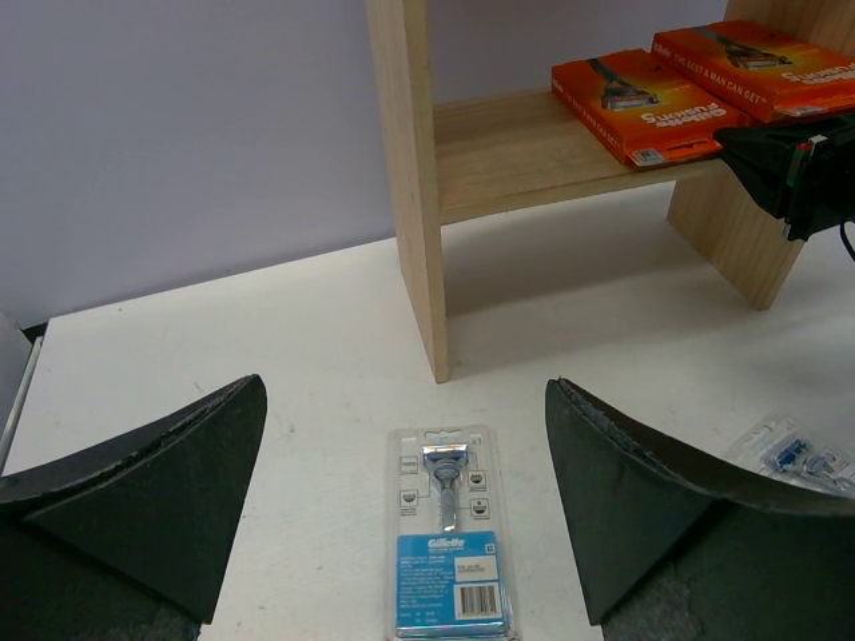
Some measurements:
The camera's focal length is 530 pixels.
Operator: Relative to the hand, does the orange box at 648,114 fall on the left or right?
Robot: right
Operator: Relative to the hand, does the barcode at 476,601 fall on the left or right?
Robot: right
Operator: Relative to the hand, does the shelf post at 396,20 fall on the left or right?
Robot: left
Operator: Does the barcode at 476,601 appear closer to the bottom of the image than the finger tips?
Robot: yes
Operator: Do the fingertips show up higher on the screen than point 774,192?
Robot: no
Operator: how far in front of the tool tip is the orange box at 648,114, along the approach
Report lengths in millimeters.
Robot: 349
